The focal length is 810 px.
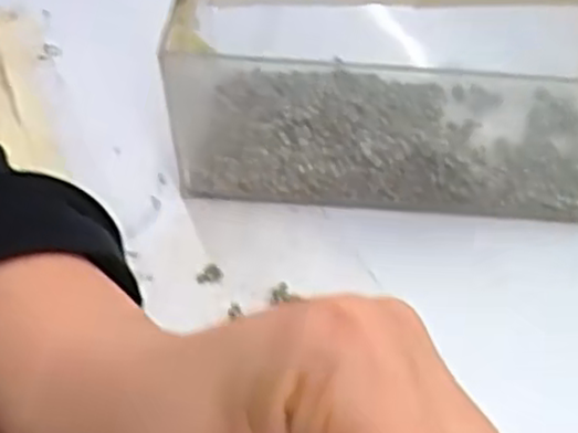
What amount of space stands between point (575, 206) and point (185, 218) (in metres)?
0.156

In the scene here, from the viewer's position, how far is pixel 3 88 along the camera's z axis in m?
0.374

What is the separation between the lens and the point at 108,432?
16.2 centimetres

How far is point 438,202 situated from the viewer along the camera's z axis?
12.59 inches

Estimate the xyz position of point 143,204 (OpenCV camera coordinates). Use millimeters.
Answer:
(-59, -5, 333)

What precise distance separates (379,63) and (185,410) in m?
0.257

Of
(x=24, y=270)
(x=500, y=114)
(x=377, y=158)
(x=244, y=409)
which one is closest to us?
(x=244, y=409)

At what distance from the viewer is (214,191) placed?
32.8 cm

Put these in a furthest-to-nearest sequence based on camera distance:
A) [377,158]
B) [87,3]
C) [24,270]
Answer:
[87,3] > [377,158] > [24,270]

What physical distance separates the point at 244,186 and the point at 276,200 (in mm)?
14

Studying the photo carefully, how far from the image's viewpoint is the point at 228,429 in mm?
149

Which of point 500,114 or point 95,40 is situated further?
point 95,40

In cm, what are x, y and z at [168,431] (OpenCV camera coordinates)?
(-2.2, 4.0, 15.4)

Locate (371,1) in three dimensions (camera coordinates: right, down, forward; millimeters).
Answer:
(37, -96, 355)

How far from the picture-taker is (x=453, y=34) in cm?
36.1

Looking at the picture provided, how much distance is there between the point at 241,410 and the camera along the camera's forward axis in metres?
0.148

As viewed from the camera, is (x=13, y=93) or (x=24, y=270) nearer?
(x=24, y=270)

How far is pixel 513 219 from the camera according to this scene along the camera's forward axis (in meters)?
0.320

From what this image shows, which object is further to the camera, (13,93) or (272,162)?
(13,93)

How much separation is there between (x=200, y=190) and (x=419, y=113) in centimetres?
10.3

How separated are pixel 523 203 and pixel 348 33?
115 mm

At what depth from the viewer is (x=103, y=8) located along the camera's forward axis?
70.4cm

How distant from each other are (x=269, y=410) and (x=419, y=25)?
251 millimetres
